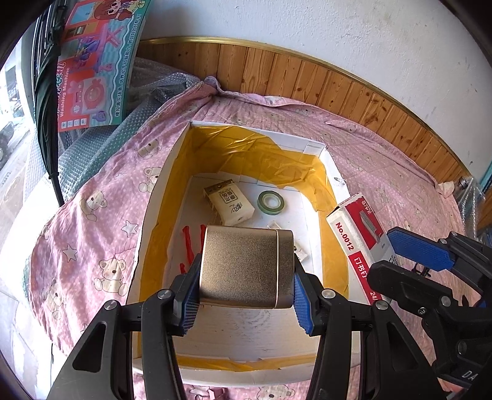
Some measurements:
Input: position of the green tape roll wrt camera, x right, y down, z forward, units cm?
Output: (4.5, -1.2, 33.8)
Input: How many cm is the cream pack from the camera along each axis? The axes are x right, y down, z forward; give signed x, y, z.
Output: (-2.6, -0.5, 29.6)
